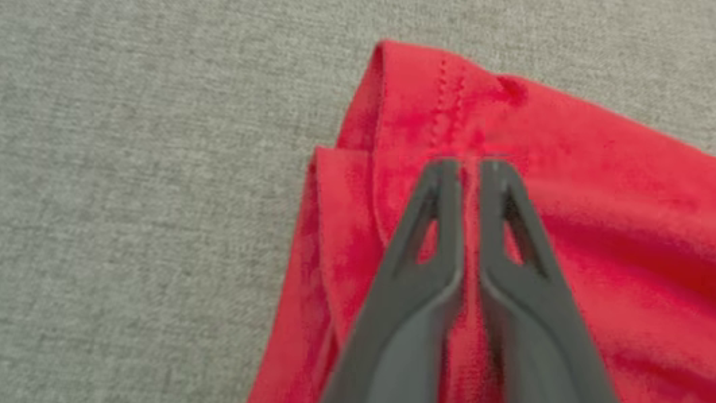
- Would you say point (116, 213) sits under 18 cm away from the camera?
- yes
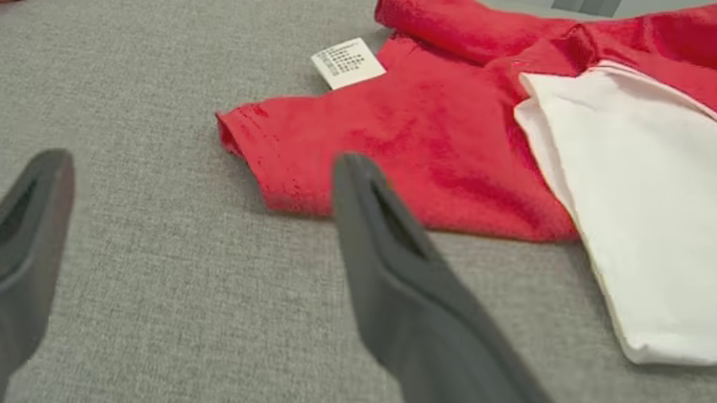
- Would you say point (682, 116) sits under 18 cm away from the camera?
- no
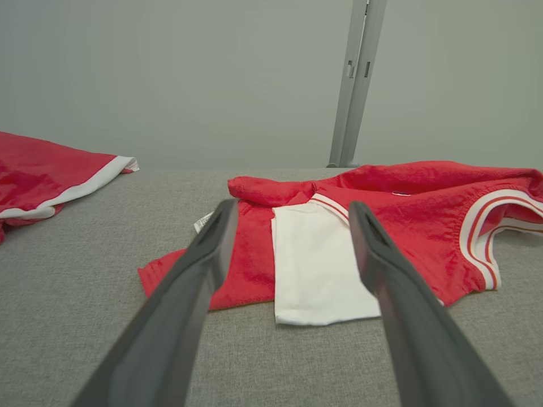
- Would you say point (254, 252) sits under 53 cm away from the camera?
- yes
